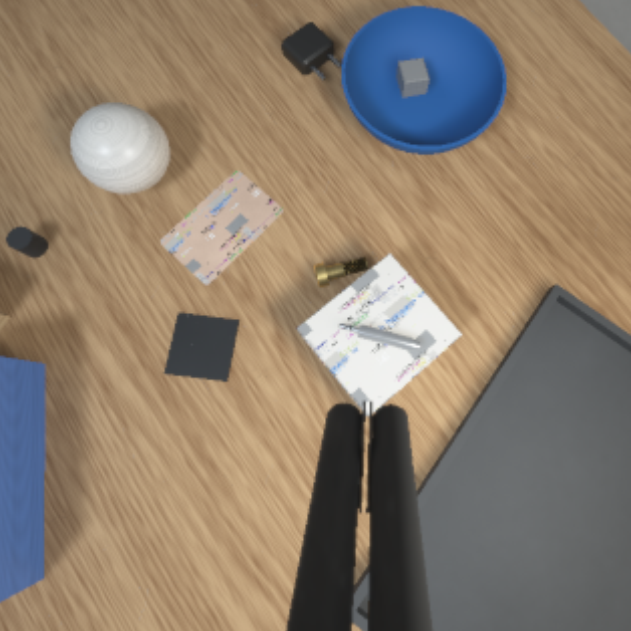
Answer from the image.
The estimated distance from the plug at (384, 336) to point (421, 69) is 23 cm.
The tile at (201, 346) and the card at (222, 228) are 10 cm apart.
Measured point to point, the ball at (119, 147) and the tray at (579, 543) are 42 cm apart.
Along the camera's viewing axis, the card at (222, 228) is 41 cm out.
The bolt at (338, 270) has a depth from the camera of 38 cm.
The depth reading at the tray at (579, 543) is 34 cm.
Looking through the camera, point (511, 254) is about 39 cm away.
